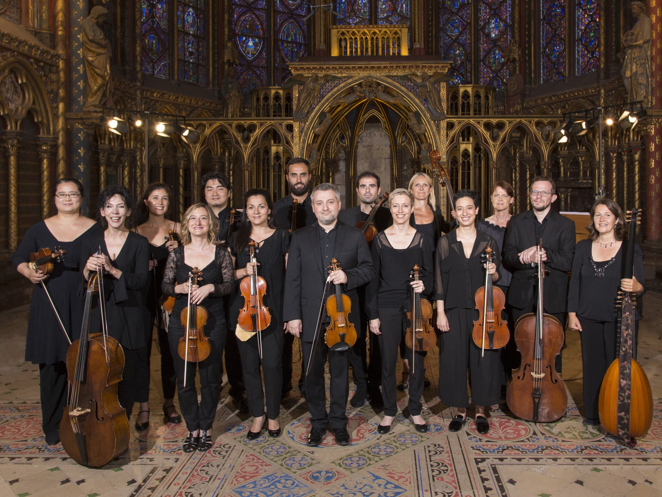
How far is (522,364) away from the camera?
11.6 feet

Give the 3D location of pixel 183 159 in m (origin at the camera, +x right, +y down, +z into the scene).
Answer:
(-2.95, -1.77, 11.05)

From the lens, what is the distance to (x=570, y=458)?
3.23 metres

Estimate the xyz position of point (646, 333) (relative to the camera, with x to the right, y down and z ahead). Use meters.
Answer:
(3.50, 0.94, 6.16)

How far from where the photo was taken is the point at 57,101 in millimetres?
8453

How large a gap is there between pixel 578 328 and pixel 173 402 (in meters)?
2.89

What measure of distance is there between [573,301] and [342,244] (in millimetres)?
1566

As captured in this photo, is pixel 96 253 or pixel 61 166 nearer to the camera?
pixel 96 253

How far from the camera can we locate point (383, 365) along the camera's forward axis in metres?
3.62

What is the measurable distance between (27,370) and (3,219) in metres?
3.62

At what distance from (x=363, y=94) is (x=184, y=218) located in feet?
23.9

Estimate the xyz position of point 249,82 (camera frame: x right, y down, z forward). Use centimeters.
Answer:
(-205, -420, 1402)

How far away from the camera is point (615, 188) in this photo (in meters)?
10.1

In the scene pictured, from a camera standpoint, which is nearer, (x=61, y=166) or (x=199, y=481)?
(x=199, y=481)

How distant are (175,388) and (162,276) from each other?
2.57ft

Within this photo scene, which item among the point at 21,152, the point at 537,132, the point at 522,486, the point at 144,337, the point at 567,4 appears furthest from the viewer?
the point at 567,4

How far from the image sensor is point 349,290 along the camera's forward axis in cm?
340

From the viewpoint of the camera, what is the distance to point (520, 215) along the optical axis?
4.02 metres

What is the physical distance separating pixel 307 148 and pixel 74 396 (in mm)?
7369

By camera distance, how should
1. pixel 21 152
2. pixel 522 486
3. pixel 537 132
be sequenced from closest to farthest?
pixel 522 486 < pixel 21 152 < pixel 537 132

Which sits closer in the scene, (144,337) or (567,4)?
(144,337)

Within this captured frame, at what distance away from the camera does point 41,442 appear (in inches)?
138

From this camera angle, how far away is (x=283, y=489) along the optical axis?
293cm
